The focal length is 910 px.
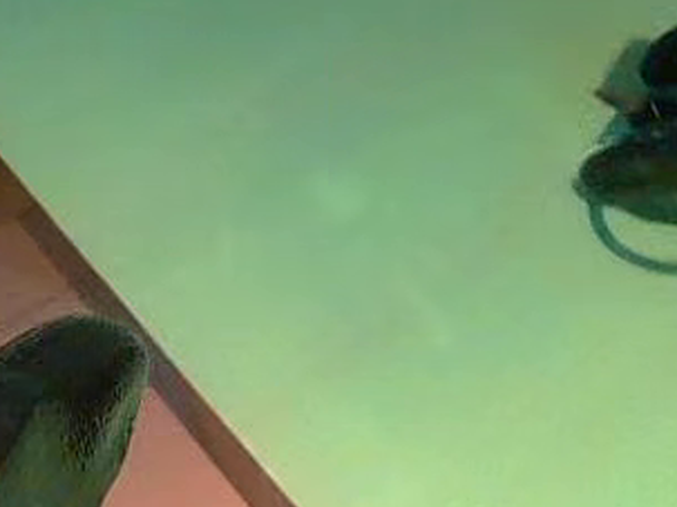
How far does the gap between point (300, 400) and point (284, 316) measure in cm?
3.5

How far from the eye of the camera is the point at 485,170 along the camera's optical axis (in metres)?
0.367

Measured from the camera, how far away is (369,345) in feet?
1.043

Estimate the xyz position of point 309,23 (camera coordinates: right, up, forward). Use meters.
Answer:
(-0.013, 0.107, 0.428)

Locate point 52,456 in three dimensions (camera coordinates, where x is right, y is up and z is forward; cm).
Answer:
(-2.4, -1.7, 7.7)

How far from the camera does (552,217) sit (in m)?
0.352

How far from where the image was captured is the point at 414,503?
0.924 feet

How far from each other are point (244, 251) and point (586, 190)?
0.136 m

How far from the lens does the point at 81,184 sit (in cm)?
36.9

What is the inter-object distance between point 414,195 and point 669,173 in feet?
0.312

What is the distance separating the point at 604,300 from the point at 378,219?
90 millimetres

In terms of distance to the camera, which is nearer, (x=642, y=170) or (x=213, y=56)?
(x=642, y=170)

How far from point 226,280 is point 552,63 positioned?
7.04 inches

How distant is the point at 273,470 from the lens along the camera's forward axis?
11.40 inches

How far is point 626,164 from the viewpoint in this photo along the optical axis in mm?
344

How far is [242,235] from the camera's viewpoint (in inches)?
13.80

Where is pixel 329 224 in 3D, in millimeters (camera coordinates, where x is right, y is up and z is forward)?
(-3, 11, 353)

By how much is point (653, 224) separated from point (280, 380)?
0.509ft

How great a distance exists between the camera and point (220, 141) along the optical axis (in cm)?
38.2

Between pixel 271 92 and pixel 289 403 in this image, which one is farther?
pixel 271 92
